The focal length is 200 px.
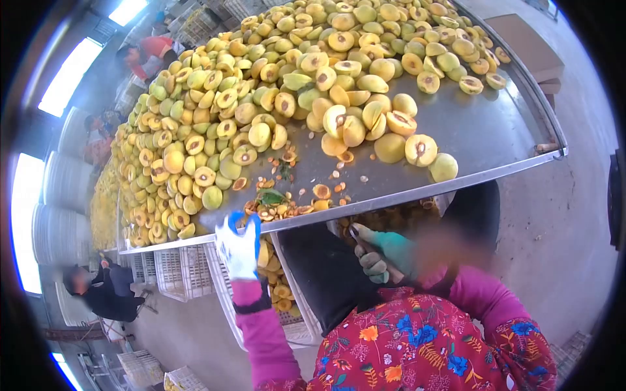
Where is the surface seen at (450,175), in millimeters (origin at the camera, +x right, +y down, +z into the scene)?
(271, -50, 345)

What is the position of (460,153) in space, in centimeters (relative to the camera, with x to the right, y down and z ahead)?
(32.9, -10.7, 37.3)

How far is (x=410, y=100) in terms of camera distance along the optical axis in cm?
40.3

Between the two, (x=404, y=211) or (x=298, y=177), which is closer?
(x=298, y=177)

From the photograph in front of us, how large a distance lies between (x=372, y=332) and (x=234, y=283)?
0.768 ft

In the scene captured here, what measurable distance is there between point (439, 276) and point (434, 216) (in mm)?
326

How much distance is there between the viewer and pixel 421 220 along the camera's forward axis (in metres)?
0.557

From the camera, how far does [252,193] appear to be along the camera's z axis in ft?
1.764

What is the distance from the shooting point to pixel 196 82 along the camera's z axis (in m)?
0.479

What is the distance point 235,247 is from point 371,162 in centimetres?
33.4

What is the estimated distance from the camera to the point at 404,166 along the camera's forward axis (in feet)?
1.382

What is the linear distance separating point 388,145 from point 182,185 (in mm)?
631

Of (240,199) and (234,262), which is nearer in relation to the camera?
(234,262)

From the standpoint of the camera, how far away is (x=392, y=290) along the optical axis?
380 mm

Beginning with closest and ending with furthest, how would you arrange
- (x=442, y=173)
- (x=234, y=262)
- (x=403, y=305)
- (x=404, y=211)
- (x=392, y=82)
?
(x=403, y=305) → (x=234, y=262) → (x=442, y=173) → (x=392, y=82) → (x=404, y=211)

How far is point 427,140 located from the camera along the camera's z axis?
1.217 ft

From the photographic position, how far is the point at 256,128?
48.3 centimetres

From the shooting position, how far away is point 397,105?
1.374 feet

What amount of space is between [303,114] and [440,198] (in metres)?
0.457

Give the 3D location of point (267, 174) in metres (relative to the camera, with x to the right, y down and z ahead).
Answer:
(-0.140, -0.069, 0.532)

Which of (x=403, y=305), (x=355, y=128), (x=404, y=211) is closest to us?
(x=403, y=305)

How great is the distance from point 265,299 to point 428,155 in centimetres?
42.8

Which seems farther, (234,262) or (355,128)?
(355,128)
